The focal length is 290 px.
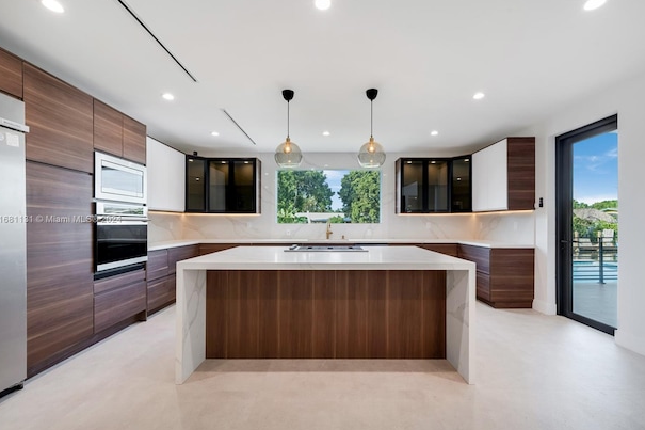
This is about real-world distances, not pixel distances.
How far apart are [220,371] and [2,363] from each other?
134cm

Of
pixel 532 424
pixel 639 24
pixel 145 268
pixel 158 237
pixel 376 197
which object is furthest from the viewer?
pixel 376 197

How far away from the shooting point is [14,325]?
198 centimetres

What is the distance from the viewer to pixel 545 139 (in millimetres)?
3775

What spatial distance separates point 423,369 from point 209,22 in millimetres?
2933

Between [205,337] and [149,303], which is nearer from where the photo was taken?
[205,337]

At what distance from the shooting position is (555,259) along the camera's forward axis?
369cm

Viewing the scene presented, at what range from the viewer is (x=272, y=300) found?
8.05 feet

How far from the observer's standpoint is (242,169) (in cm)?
515

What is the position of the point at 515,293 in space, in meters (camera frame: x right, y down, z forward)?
(2.62, 1.07, 3.94)

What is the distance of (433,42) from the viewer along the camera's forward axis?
215 cm

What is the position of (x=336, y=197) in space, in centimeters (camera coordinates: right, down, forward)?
(26, -32, 558)

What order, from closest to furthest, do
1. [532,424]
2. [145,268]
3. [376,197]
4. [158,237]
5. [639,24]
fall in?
[532,424], [639,24], [145,268], [158,237], [376,197]

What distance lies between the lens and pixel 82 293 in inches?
100

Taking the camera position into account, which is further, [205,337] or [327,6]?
[205,337]

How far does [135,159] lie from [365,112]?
2.65 m

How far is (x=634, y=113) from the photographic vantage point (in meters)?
2.65

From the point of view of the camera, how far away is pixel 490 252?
13.0 ft

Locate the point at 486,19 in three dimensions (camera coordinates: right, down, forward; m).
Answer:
(1.06, -1.26, 1.91)

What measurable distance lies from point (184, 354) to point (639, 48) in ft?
13.5

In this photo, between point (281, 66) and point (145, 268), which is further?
point (145, 268)

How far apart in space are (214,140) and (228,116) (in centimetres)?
119

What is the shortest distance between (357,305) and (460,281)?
0.82 m
